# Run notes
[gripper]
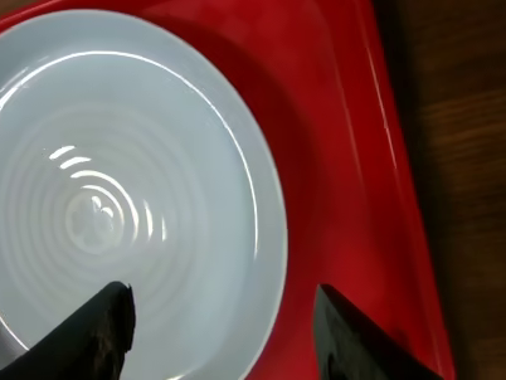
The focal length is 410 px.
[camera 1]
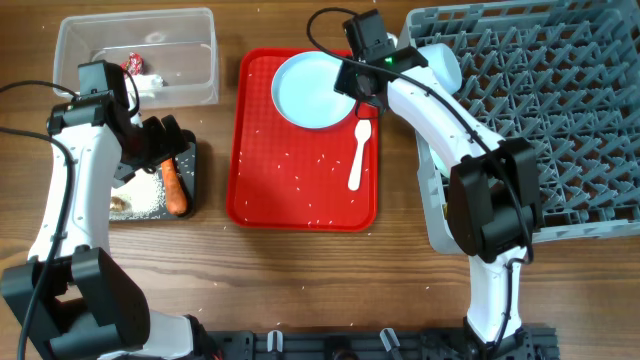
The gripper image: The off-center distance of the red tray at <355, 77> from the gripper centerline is 5.1cm to the right.
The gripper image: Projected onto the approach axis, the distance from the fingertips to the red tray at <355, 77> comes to 8.1cm.
